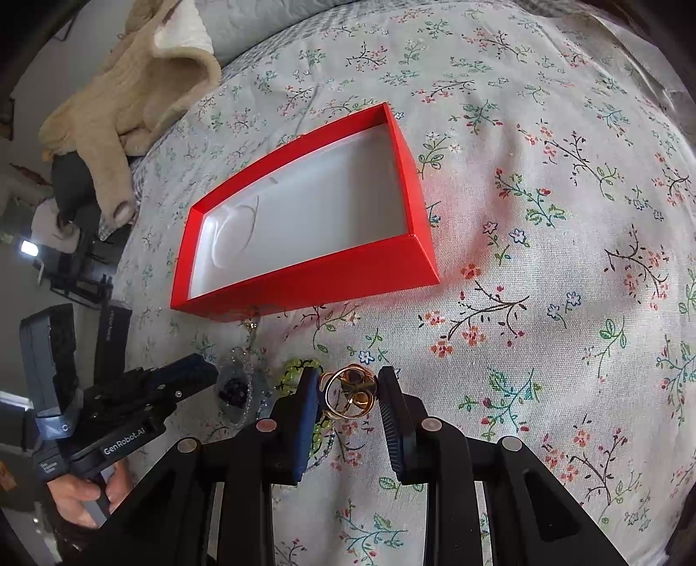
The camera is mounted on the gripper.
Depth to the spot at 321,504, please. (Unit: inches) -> 5.3 in
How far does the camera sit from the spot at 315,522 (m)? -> 0.133 m
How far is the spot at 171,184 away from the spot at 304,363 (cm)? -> 47.6 cm
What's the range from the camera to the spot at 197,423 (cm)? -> 21.0 cm
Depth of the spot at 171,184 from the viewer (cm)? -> 39.5 cm
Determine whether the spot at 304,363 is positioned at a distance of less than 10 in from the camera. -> Yes
